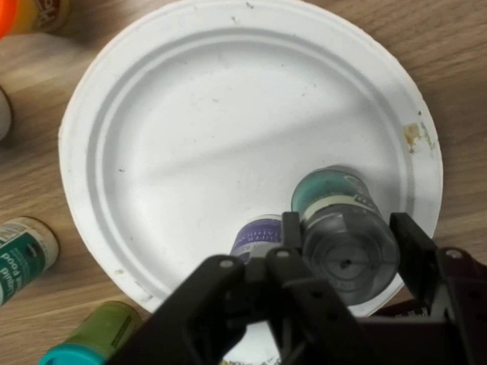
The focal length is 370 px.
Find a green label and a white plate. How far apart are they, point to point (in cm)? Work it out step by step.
Green label: at (16, 261), depth ≈ 22.7 cm
White plate: at (239, 94), depth ≈ 20.9 cm
Offset in the image plane ≈ 16.9 cm
Depth offset = 22.7 - 20.9 = 1.8 cm
Straight-line distance = √(offset in the image plane² + depth offset²) = √(16.9² + 1.8²) = 17.0 cm
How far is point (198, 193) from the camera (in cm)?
23.4
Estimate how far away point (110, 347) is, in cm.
24.2
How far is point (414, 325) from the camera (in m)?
0.10
